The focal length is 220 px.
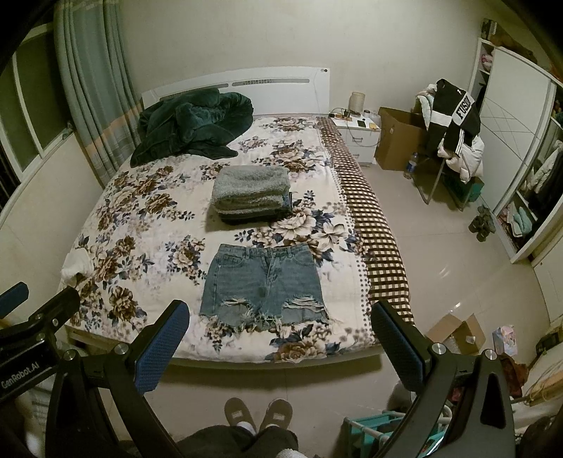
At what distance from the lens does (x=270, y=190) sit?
34.84 inches

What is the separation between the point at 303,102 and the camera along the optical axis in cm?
181.3

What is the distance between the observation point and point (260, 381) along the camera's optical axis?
99.2cm

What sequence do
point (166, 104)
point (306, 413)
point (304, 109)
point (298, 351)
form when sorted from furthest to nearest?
1. point (304, 109)
2. point (166, 104)
3. point (306, 413)
4. point (298, 351)

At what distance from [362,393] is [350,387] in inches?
3.15

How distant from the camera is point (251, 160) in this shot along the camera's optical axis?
134.2cm

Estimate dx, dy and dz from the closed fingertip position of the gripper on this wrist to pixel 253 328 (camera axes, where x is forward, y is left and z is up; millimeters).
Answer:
(619, 104, -286)

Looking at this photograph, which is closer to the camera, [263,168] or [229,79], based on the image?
[263,168]

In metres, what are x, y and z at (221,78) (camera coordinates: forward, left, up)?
(1.586, 0.568, 1.532)

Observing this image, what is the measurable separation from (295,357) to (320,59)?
2.268m

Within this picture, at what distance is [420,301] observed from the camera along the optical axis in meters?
1.190

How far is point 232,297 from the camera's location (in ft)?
2.665

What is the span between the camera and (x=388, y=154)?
1.900 metres

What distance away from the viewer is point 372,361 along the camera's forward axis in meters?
1.022

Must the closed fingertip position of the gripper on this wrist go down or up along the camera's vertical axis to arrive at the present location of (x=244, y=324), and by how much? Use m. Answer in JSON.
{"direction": "down", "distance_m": 0.274}

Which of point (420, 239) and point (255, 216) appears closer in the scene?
point (255, 216)

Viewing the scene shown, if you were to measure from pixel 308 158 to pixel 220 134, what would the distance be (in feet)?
2.202

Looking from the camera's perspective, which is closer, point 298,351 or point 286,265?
point 298,351

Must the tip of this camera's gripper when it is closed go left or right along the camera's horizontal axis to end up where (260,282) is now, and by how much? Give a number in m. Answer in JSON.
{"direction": "left", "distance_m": 0.084}

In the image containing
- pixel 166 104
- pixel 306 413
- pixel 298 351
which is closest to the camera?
pixel 298 351

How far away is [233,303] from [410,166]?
2.116 meters

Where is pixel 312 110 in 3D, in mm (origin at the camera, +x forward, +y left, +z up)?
(1880, -310, 1295)

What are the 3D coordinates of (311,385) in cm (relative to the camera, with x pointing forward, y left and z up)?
(97.3, -16.1, -78.1)

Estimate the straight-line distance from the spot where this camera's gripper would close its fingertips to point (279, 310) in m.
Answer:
0.685

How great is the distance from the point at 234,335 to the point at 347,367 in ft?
2.318

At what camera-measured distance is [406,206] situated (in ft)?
5.687

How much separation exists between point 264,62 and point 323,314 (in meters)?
2.084
